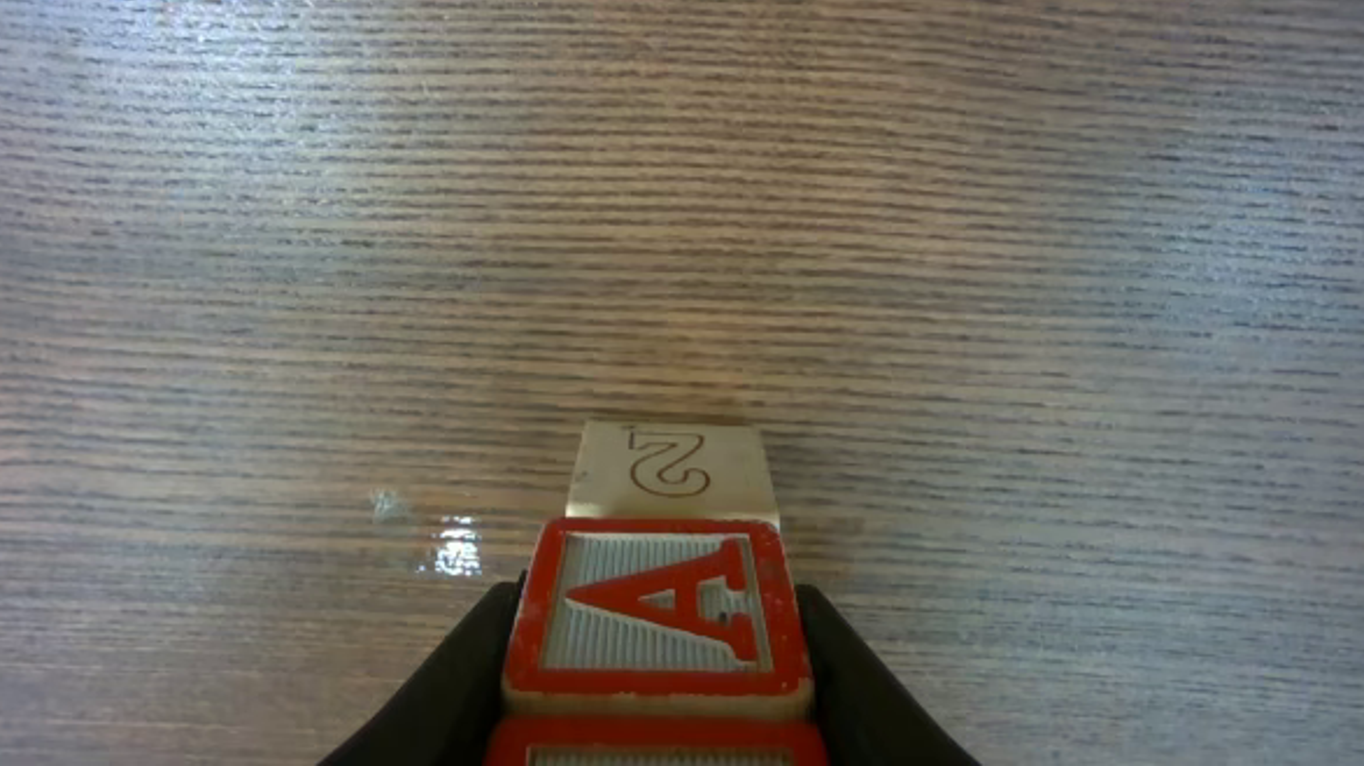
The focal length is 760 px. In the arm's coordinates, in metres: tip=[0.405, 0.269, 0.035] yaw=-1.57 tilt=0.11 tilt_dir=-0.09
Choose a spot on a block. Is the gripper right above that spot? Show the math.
Block: pixel (659, 471)
Going straight down, the gripper lands at: (659, 464)
Offset right in the image ≈ 0.000 m
Offset up in the image ≈ 0.009 m
Image right, in the arm's axes = (cos(yaw), sin(yaw)) = (cos(-1.57), sin(-1.57)) = (0.001, -1.000)
Image up, in the arm's axes = (-sin(yaw), cos(yaw)) = (1.000, 0.001)
Move = offset right × image right + offset up × image up = 0.000 × (0.001, -1.000) + 0.009 × (1.000, 0.001) = (0.009, 0.000) m
Target = tip + move = (0.405, 0.269) + (0.009, 0.000) = (0.414, 0.269) m
Distance to move = √(0.009² + 0.000²) = 0.009 m
Lined up (within 0.02 m)? 0.009 < 0.02, so yes
